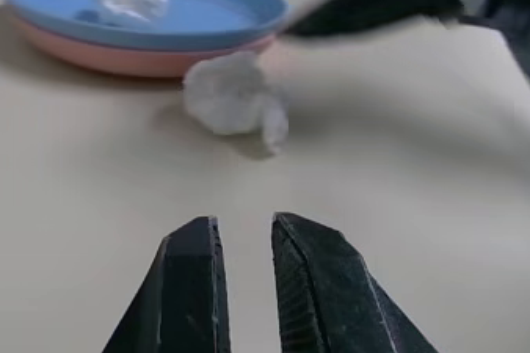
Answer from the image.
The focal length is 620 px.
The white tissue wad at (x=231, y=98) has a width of 5.5 cm.
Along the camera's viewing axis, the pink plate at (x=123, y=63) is 36.8 cm out.
